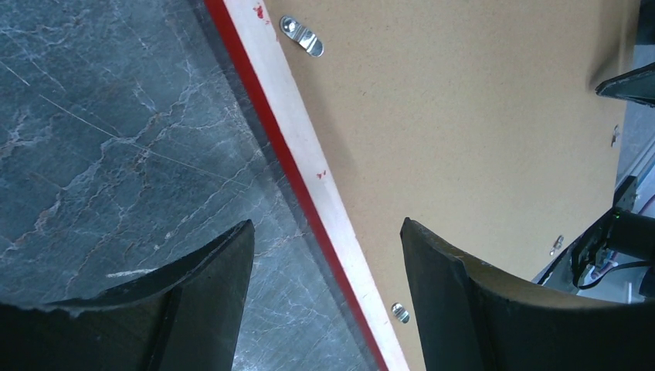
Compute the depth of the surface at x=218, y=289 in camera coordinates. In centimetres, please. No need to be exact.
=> Somewhere near 10 cm.
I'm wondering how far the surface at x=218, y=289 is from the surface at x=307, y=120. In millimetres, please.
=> approx 96 mm
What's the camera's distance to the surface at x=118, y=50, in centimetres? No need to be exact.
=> 12 cm, roughly.
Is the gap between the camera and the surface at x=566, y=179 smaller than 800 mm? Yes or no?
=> Yes
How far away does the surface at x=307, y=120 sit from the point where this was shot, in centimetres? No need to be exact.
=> That's 17 cm.
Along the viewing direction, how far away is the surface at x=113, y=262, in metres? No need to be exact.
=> The surface at x=113, y=262 sits about 0.14 m away.
